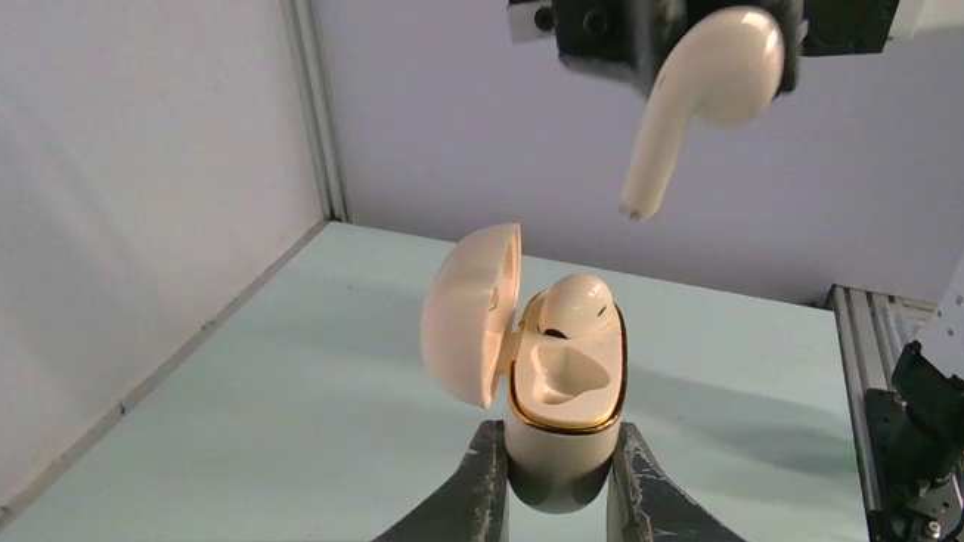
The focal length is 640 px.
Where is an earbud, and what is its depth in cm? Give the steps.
Pixel: (577, 306)
Endpoints: (542, 305), (613, 305)
Size in pixels = 613 - 542 = 71 px
Real size ≈ 1.3 cm
Depth = focal length × real size / size in pixels = 640 × 1.3 / 71 = 11.7 cm
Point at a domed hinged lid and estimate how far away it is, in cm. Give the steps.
Pixel: (473, 296)
Endpoints: (427, 297), (510, 318)
Size in pixels = √((510 - 427)² + (318 - 297)²) = 86 px
Real size ≈ 1.5 cm
Depth = focal length × real size / size in pixels = 640 × 1.5 / 86 = 11.2 cm
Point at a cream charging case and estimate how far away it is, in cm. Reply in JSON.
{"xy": [564, 375], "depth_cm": 11.6}
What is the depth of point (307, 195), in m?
0.880
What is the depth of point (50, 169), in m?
0.521
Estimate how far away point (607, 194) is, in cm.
85.4
